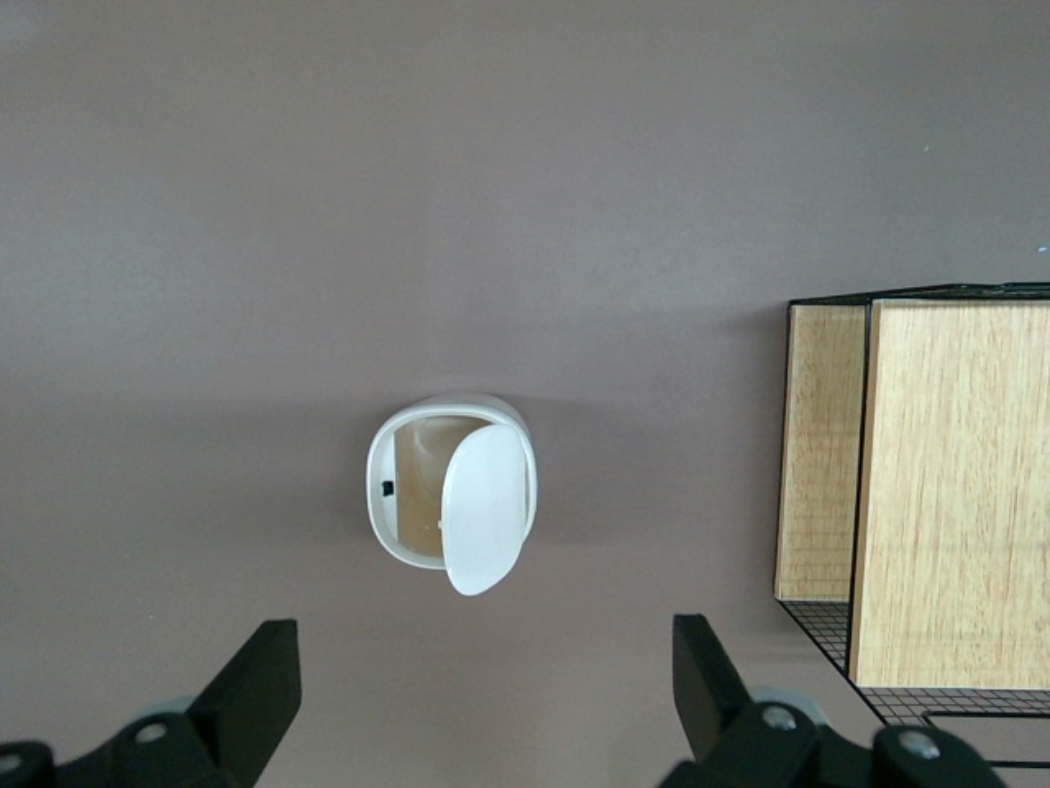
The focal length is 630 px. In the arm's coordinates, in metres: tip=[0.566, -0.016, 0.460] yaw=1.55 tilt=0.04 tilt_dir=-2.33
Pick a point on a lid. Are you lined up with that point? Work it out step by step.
Lid: at (483, 496)
Where the gripper would land: (537, 399)
Offset right in the image: about -0.040 m
Offset up in the image: about -0.060 m
Image right, in the arm's axes = (cos(yaw), sin(yaw)) = (cos(1.55), sin(1.55)) = (0.021, 1.000)
Image up, in the arm's axes = (-sin(yaw), cos(yaw)) = (-1.000, 0.021)
Move = offset right * image right + offset up * image up = -0.040 * (0.021, 1.000) + (-0.060) * (-1.000, 0.021) = (0.059, -0.041) m
Goal = tip + move = (0.566, -0.016) + (0.059, -0.041) = (0.625, -0.057) m
Length of the move = sqrt(0.059^2 + (-0.041)^2) = 0.072 m
Lined up (within 0.02 m)? 0.072 >= 0.02, so no
